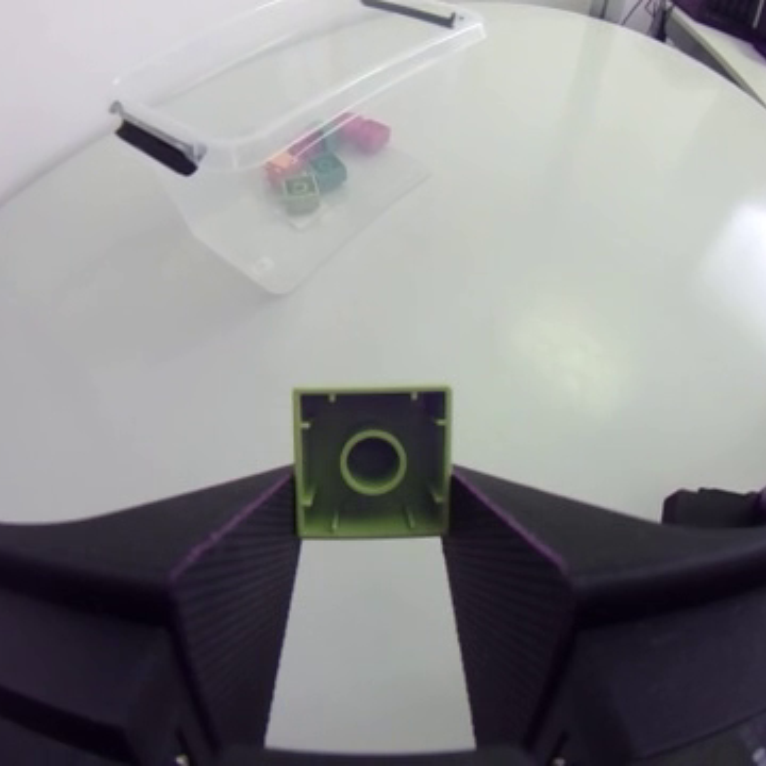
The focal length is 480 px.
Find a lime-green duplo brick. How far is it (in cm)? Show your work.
Location: (371, 433)
Edge pixels: (294, 462), (450, 462)
Apparent size = 450 − 294 = 156 px
Real size ≈ 3.3 cm
Depth = focal length × real size / apparent size = 480 × 3.3 / 156 = 10.2 cm
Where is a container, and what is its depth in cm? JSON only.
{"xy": [247, 107], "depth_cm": 41.6}
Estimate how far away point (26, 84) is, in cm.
42.3
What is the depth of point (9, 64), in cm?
38.5
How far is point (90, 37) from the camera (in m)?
0.444
